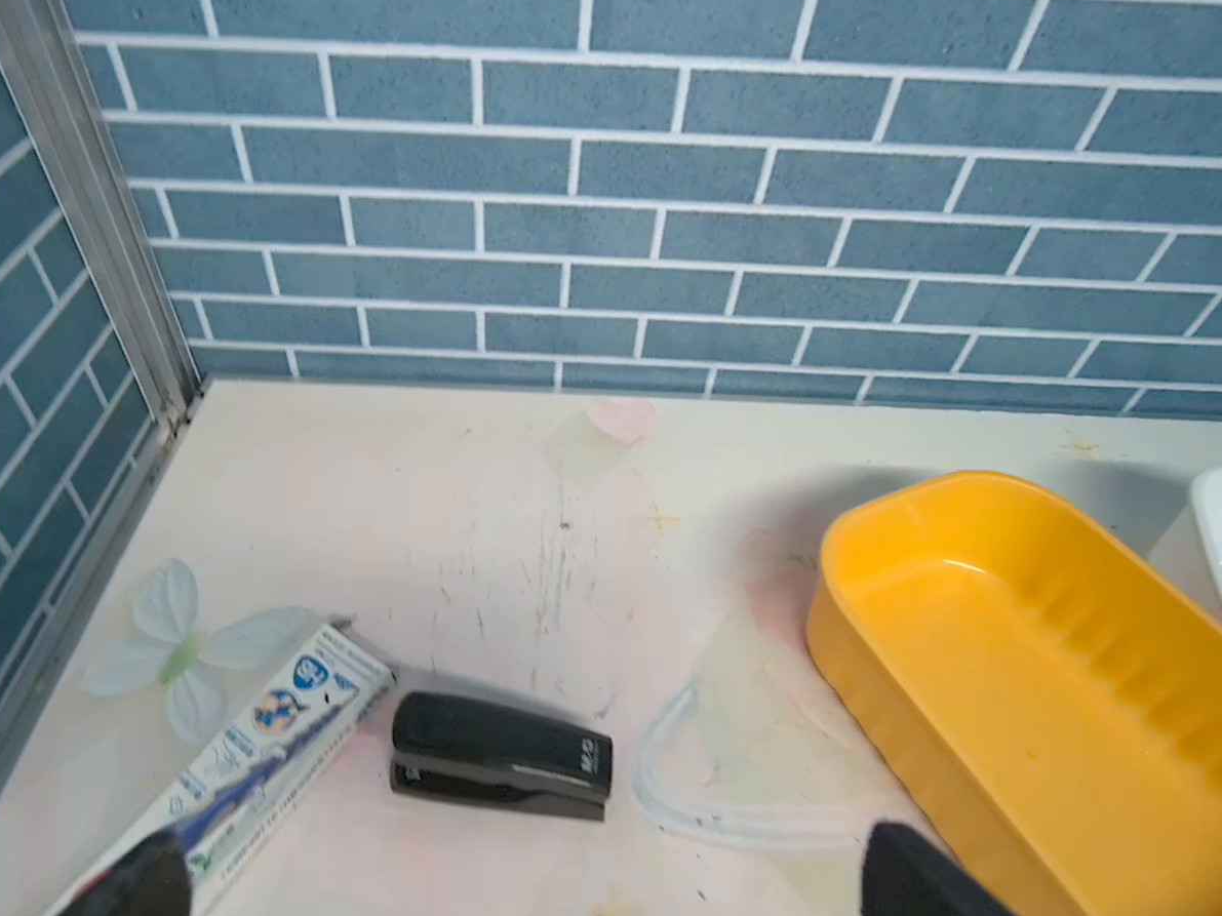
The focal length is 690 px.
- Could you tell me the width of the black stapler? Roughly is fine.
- I'd estimate 5 centimetres.
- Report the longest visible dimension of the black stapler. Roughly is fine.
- 10 centimetres, roughly.
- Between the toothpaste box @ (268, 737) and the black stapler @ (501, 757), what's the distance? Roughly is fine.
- 12 centimetres or so.
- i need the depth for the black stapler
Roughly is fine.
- Its depth is about 30 centimetres.
